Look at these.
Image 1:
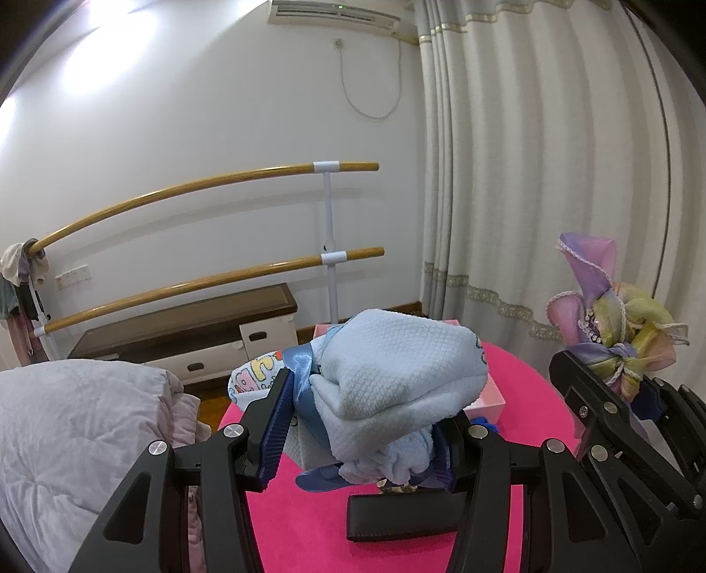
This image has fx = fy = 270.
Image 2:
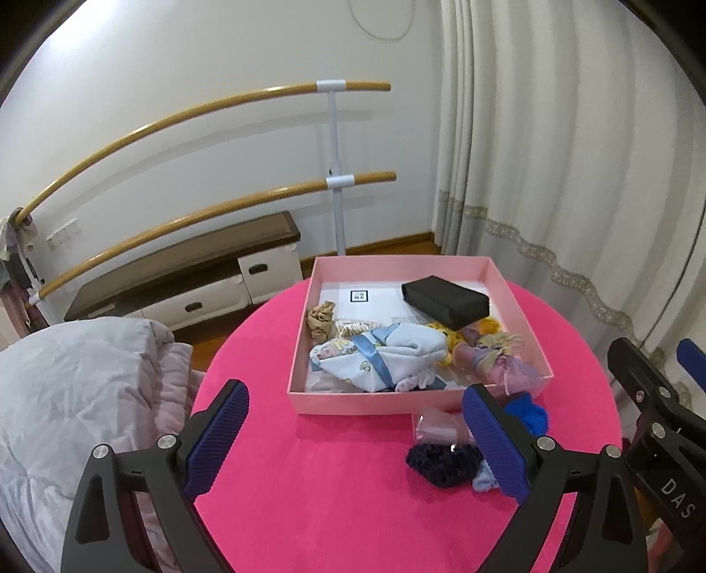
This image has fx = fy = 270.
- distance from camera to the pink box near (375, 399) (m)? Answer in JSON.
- {"result_m": 0.3}
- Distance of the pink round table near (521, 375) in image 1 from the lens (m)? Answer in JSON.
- {"result_m": 0.4}
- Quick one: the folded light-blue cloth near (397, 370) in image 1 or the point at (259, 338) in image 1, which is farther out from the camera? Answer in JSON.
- {"result": "point at (259, 338) in image 1"}
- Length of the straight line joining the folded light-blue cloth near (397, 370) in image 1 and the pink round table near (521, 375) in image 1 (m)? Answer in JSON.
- {"result_m": 0.5}
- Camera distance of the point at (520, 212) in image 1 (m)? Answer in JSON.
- {"result_m": 1.1}
